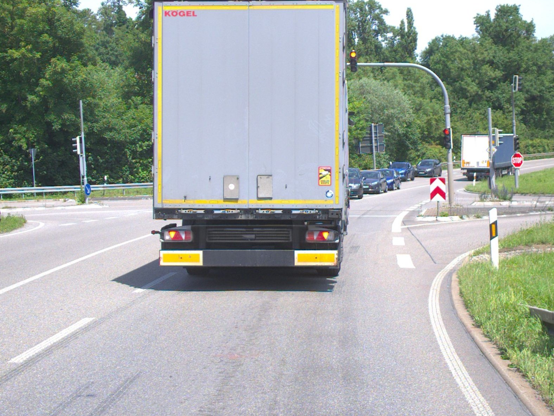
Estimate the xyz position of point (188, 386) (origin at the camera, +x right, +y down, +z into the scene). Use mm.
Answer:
(-652, 1317, 8950)

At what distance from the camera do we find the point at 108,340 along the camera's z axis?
38.1 ft

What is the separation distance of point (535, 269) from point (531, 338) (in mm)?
8177

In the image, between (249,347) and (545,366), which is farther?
(249,347)

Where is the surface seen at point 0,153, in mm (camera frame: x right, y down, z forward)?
(-17240, -3366, 75370)

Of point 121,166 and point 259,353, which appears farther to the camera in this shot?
point 121,166

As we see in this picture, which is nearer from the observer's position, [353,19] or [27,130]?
[353,19]

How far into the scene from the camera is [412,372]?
377 inches

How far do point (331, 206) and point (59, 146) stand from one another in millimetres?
62978

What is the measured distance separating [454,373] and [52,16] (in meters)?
66.8

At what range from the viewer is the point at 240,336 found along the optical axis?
11.7 m

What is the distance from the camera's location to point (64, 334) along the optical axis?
40.1ft

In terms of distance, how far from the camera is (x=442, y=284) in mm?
17658

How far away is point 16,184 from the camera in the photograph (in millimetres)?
74525

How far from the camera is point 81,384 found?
920 centimetres

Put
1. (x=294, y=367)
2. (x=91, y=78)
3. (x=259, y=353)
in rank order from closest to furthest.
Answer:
(x=294, y=367) < (x=259, y=353) < (x=91, y=78)

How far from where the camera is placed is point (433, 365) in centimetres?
1007

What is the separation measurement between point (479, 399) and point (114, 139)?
7174 cm

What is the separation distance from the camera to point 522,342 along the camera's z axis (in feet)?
34.0

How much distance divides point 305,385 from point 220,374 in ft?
2.75

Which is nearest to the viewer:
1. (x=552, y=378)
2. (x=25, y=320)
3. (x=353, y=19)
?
(x=552, y=378)

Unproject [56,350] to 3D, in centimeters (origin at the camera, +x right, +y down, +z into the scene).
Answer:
(-201, 128, 1097)

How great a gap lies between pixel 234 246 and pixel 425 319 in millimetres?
4199
